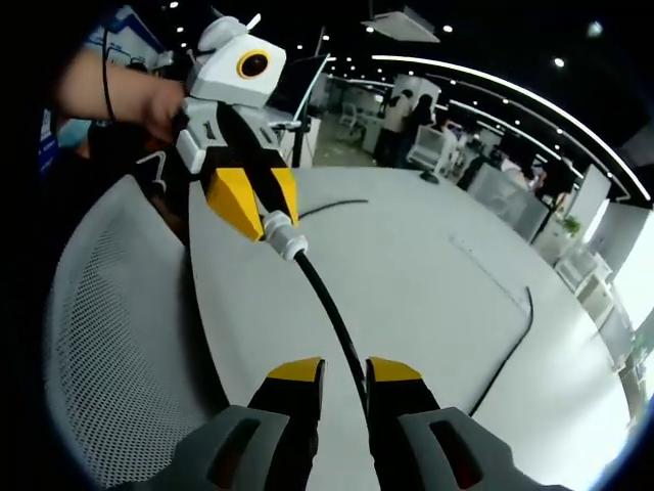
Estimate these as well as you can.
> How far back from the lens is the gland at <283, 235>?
11 cm
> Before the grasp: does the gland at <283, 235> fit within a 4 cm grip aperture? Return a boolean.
True
